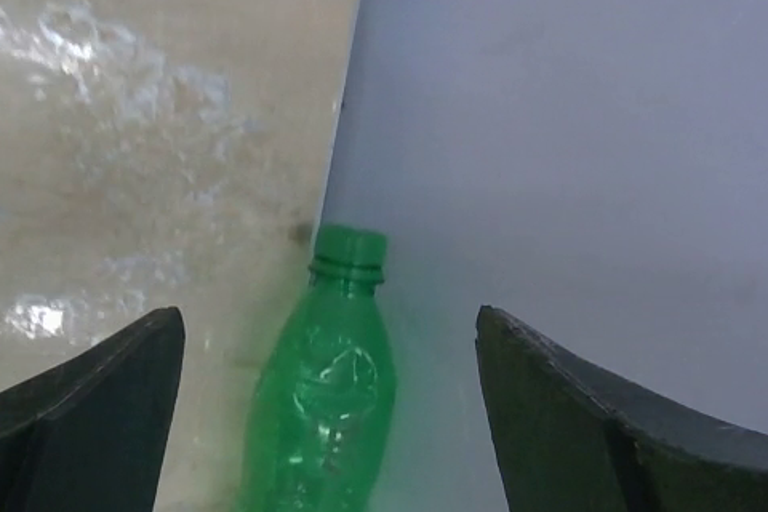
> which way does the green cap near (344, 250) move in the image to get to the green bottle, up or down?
down
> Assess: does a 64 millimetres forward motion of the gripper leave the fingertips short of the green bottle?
No
